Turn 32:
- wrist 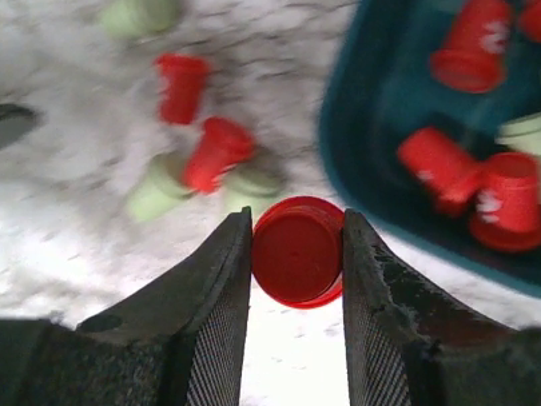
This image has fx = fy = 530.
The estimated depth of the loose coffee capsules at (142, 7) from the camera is 13 inches.
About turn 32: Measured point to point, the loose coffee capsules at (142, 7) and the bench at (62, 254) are 8 inches apart.
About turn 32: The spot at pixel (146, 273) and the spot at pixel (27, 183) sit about 5 inches from each other.
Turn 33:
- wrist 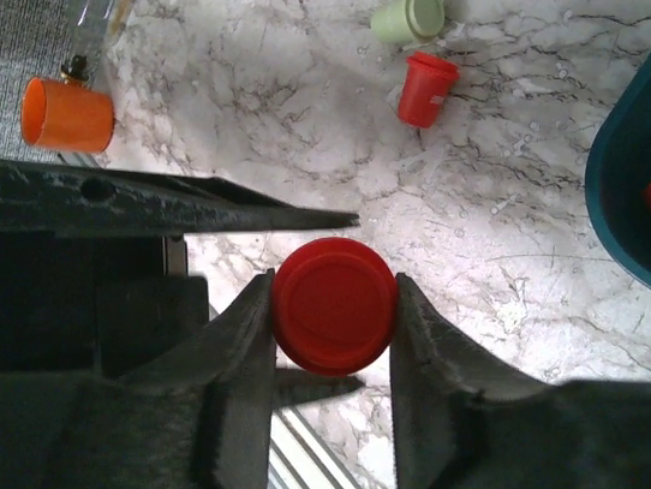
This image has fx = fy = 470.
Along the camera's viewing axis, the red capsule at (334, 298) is 5 inches out.
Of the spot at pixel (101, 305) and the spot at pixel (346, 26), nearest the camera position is the spot at pixel (101, 305).
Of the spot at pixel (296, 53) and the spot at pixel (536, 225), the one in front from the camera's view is the spot at pixel (536, 225).
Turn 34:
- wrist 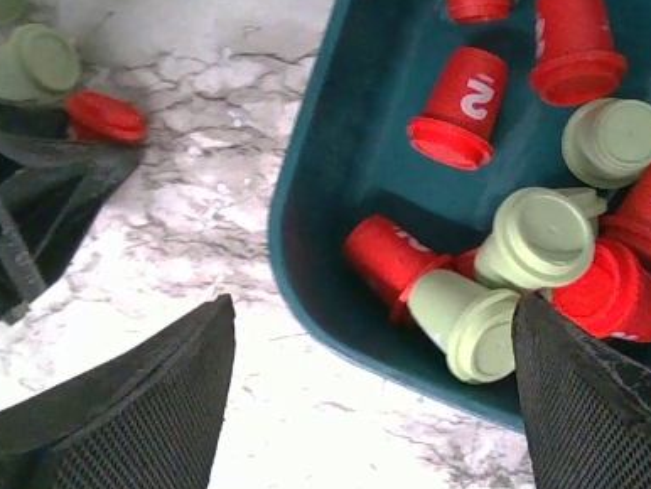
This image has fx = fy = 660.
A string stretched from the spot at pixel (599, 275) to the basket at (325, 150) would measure 4 inches.
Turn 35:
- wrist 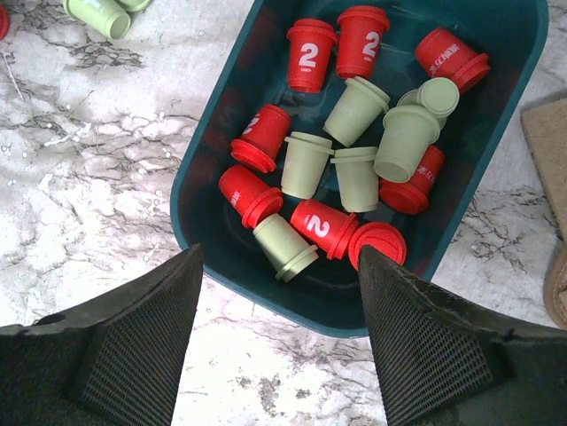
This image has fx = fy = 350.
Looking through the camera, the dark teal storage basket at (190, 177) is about 9 inches away.
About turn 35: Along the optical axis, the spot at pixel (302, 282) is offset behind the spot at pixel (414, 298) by 7 inches.
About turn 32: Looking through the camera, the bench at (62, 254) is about 16 inches away.
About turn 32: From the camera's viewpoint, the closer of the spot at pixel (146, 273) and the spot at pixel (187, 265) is the spot at pixel (187, 265).
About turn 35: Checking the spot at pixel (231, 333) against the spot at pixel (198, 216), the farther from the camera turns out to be the spot at pixel (231, 333).
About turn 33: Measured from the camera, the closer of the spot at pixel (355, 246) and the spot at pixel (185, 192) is the spot at pixel (355, 246).
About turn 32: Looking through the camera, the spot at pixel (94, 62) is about 15 inches away.
